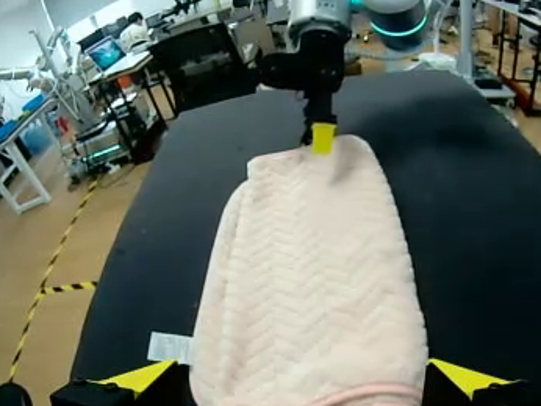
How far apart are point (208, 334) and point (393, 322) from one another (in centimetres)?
17.8

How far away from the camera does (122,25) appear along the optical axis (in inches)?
148.32

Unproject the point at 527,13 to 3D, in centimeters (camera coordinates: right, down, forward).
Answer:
(162.0, -133.2, 141.3)

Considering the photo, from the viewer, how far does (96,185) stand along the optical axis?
225.0 cm

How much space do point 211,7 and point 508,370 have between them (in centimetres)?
416.4

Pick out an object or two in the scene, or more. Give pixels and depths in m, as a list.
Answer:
- towel (310, 281): 0.294 m

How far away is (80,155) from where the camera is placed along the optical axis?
2297 mm

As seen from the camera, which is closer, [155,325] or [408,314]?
[408,314]

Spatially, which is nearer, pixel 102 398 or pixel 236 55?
pixel 102 398

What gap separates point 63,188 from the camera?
2420 millimetres

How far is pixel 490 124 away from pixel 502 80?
2047 mm

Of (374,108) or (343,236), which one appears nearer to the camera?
(343,236)

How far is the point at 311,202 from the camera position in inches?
14.69

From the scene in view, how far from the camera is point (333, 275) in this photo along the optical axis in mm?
289

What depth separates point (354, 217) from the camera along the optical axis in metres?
0.33

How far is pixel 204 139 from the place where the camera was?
0.63 meters

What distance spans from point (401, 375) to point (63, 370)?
1518 mm

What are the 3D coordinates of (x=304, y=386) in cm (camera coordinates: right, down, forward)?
(2.3, 13.4, 21.5)
